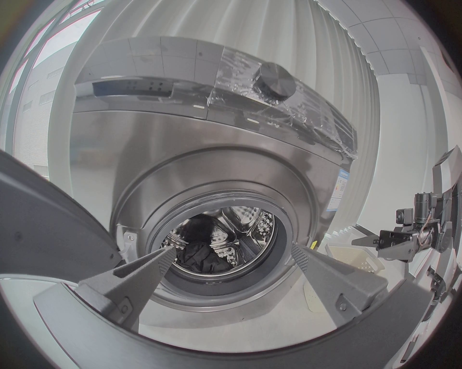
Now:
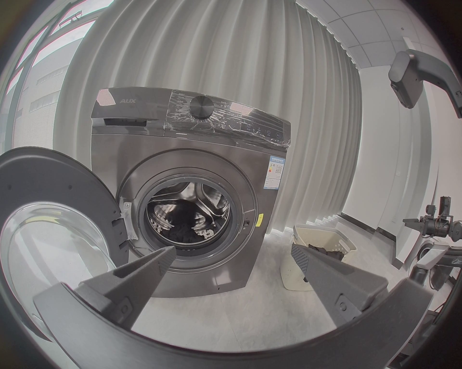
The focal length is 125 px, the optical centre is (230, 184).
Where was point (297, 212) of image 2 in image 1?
hidden
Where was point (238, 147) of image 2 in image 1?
[313, 154]
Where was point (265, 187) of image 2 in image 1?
[328, 208]
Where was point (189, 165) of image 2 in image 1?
[244, 177]
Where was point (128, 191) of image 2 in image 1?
[131, 215]
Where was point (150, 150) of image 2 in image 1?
[175, 144]
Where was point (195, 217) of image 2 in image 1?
[214, 232]
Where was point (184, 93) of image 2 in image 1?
[244, 54]
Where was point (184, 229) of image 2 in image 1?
[203, 251]
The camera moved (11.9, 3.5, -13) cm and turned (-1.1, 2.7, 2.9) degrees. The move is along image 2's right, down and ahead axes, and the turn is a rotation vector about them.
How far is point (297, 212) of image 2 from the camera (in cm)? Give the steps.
Same point in image 1: hidden, so can't triangulate
Estimated depth ≈ 122.9 cm
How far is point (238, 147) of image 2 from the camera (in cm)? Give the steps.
Same point in image 1: (313, 154)
Lens distortion: too large to triangulate
Estimated depth ≈ 33.3 cm
